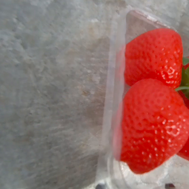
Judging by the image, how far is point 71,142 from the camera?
4.54 inches

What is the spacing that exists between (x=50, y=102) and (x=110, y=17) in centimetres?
6.9

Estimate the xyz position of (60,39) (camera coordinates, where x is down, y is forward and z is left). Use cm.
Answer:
(-3.3, 11.2, 2.0)

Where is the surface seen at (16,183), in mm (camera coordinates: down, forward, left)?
(52, 111, 46)

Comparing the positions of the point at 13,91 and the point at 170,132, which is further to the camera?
the point at 13,91

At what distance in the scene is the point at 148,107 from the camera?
0.077 metres

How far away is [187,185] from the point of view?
13.3 cm

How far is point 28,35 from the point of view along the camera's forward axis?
0.110m

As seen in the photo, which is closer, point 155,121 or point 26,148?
point 155,121

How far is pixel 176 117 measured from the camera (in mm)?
73

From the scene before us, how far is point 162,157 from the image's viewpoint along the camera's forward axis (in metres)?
0.077

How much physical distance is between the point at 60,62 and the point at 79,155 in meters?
0.061

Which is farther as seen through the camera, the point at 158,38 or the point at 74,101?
the point at 74,101

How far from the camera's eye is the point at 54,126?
113mm

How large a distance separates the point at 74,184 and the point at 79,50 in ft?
0.288

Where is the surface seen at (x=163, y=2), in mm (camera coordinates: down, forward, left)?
(-72, 123, -58)

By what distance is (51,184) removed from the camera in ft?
0.374

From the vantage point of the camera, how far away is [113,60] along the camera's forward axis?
4.65 inches

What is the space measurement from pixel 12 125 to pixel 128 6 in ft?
0.358
